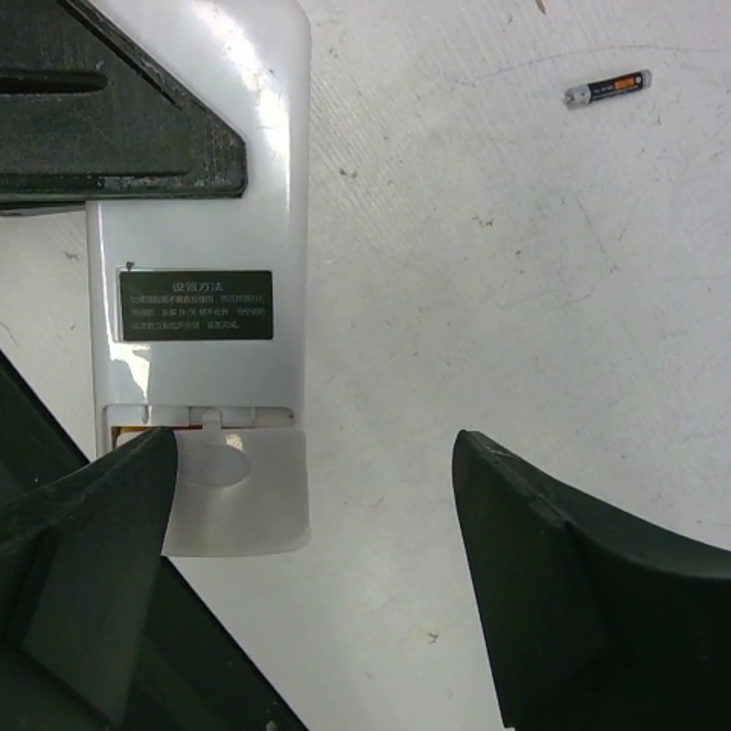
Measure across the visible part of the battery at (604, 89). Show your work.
Physical size ≈ 4.4 cm
Endpoints: (566, 99), (650, 78)
Apparent size = √((650 - 566)² + (99 - 78)²) = 87 px
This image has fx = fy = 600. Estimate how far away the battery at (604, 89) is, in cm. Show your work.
Distance from the camera = focal length · physical size / apparent size = 600 · 4.4 / 87 = 30.3 cm
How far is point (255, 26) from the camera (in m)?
0.122
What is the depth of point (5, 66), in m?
0.113
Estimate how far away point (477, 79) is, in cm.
31.4
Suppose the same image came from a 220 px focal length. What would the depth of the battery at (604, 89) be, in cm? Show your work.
Distance from the camera = focal length · physical size / apparent size = 220 · 4.4 / 87 = 11.1 cm
